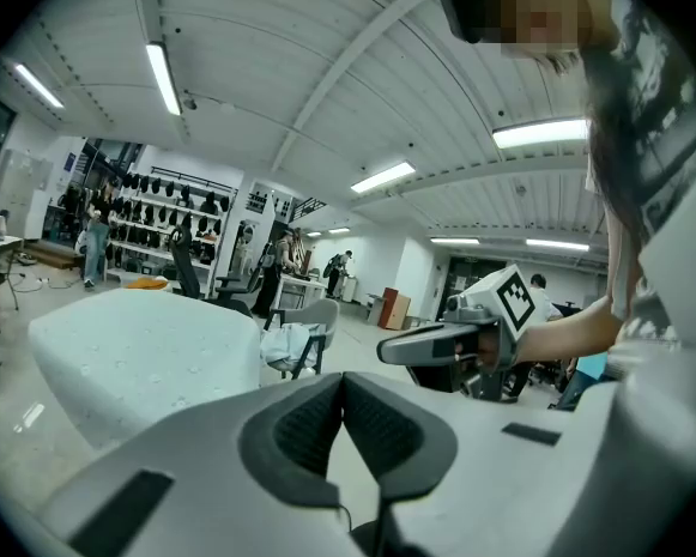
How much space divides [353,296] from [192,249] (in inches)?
168.71

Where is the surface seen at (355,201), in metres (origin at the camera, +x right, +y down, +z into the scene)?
(0.183, -1.864, 4.199)

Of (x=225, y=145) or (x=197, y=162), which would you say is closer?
(x=225, y=145)

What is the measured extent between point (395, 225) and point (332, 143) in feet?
9.43

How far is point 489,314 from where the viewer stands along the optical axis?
16.9cm

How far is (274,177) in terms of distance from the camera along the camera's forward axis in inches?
132.94

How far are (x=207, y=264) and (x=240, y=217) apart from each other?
3.820 feet

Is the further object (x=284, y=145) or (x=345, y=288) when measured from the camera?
(x=345, y=288)

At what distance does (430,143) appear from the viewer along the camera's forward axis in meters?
1.90

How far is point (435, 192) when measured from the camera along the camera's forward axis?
299.1cm

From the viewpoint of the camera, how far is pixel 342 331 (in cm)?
337.9

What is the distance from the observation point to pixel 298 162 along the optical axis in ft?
10.04

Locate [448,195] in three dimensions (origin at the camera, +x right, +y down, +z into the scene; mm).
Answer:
(1856, -1530, 2953)

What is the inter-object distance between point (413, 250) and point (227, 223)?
14.447 feet

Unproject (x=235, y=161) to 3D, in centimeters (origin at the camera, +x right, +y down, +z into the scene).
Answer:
(-223.7, -240.7, 290.7)

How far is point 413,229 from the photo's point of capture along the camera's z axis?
4522mm

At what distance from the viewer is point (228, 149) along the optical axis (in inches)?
108.63

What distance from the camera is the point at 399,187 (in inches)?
121.88

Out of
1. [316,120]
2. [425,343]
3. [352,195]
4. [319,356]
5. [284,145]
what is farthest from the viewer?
[352,195]

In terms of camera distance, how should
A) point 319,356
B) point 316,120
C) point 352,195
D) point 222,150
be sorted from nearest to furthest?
point 319,356, point 316,120, point 222,150, point 352,195

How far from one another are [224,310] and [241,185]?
3542 mm

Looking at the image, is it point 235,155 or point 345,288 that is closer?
point 235,155

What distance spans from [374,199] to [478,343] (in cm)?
394.1
